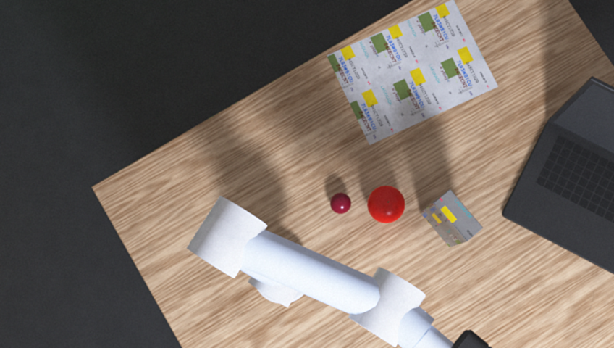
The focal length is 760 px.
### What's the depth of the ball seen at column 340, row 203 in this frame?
150 centimeters.

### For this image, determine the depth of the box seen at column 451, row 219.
137 centimeters.

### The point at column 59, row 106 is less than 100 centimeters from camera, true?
No.

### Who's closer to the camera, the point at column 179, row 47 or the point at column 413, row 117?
The point at column 413, row 117.

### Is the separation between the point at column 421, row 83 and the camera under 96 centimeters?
No.

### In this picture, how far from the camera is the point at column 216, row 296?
152 centimeters.

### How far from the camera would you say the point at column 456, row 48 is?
160 centimeters.

